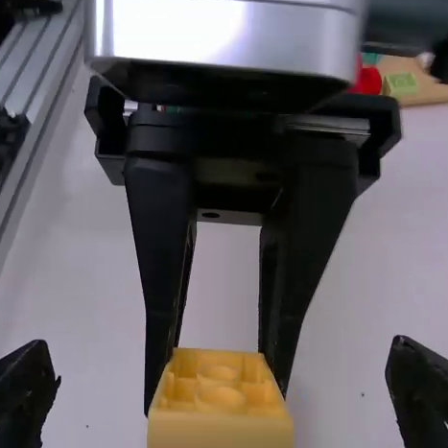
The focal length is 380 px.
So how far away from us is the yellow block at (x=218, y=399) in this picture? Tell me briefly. Looks like 4 in.
